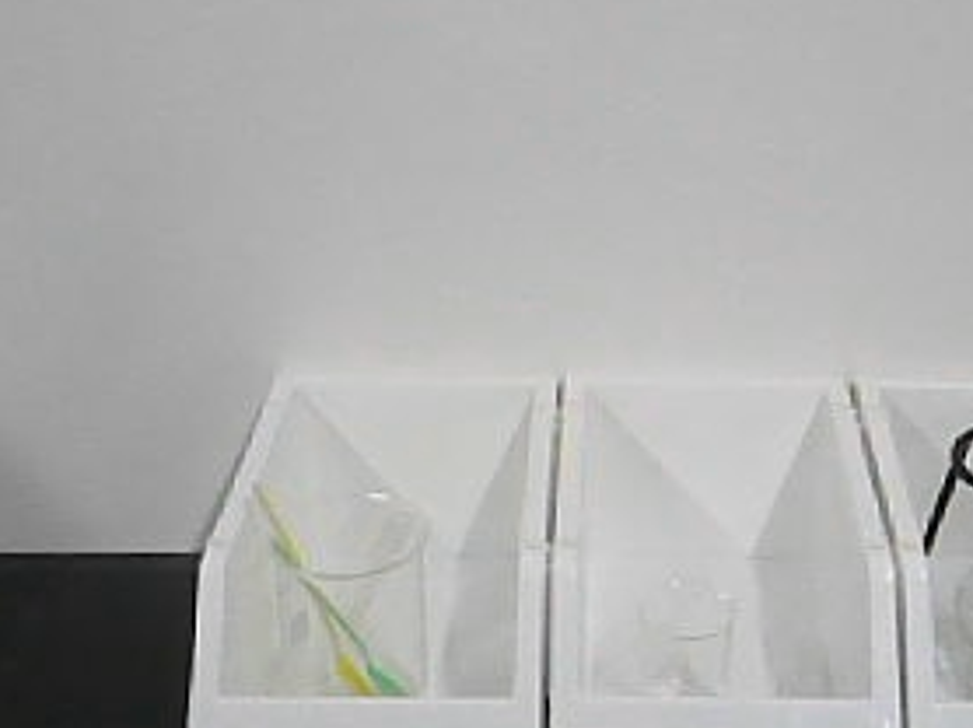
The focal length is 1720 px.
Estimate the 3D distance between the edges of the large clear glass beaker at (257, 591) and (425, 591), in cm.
10.6
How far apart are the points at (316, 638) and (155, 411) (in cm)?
16.9
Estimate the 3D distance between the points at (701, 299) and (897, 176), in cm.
12.1
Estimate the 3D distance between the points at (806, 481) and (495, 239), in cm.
21.5
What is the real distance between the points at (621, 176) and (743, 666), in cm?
26.0
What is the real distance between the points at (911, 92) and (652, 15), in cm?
13.7
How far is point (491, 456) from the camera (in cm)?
95.0
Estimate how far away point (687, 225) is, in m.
0.91
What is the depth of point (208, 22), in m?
0.86
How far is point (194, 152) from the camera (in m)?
0.89
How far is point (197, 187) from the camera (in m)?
0.89
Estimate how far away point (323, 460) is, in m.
0.95
